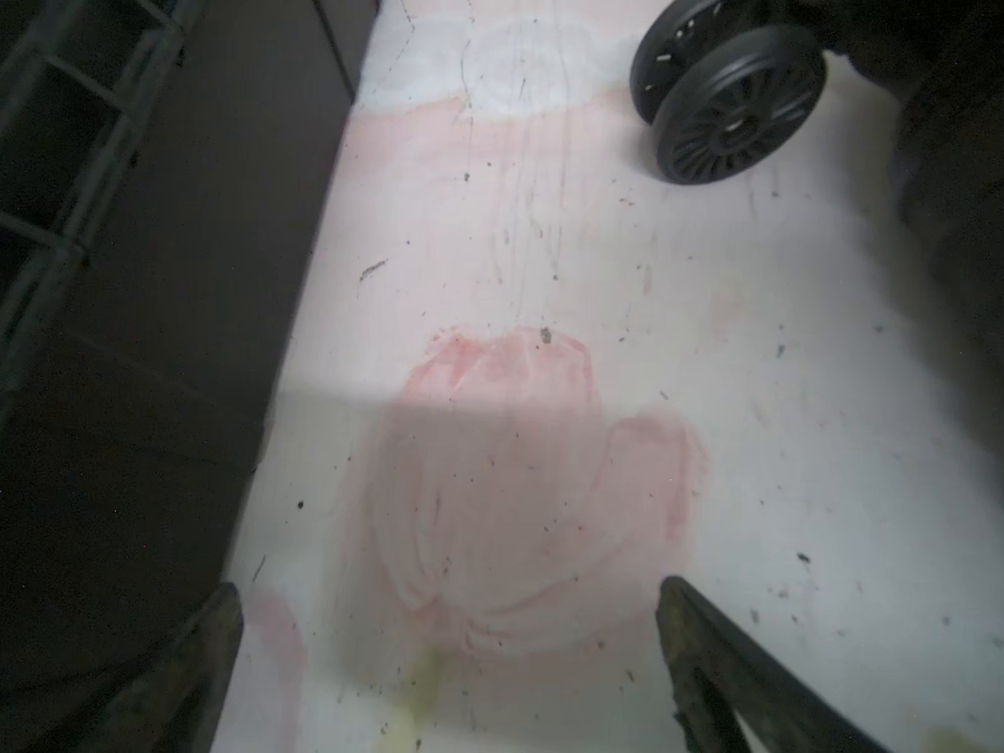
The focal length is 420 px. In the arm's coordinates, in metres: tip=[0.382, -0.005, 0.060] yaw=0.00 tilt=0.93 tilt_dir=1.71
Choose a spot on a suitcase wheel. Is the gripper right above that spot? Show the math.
Suitcase wheel: at (731, 105)
Going straight down, the gripper lands at: (479, 601)
Offset right in the picture ≈ 0.096 m
Offset up in the picture ≈ 0.143 m
Picture right, in the arm's axes = (cos(yaw), sin(yaw)) = (cos(0.00), sin(0.00)) = (1.000, 0.000)
Picture up, in the arm's axes = (-sin(yaw), cos(yaw)) = (0.000, 1.000)
Move = offset right × picture right + offset up × picture up = 0.096 × (1.000, 0.000) + 0.143 × (0.000, 1.000) = (0.096, 0.143) m
Target = tip + move = (0.382, -0.005) + (0.096, 0.143) = (0.478, 0.138) m
Distance to move = √(0.096² + 0.143²) = 0.172 m
Lined up (within 0.02 m)? 0.172 ≥ 0.02, so no
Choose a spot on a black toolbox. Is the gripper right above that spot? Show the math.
Black toolbox: at (53, 327)
Going straight down, the gripper lands at: (479, 601)
Offset right in the picture ≈ -0.073 m
Offset up in the picture ≈ 0.048 m
Picture right, in the arm's axes = (cos(yaw), sin(yaw)) = (cos(0.00), sin(0.00)) = (1.000, 0.000)
Picture up, in the arm's axes = (-sin(yaw), cos(yaw)) = (0.000, 1.000)
Move = offset right × picture right + offset up × picture up = -0.073 × (1.000, 0.000) + 0.048 × (0.000, 1.000) = (-0.073, 0.048) m
Target = tip + move = (0.382, -0.005) + (-0.073, 0.048) = (0.309, 0.043) m
Distance to move = √((-0.073)² + 0.048²) = 0.087 m
Lined up (within 0.02 m)? 0.087 ≥ 0.02, so no
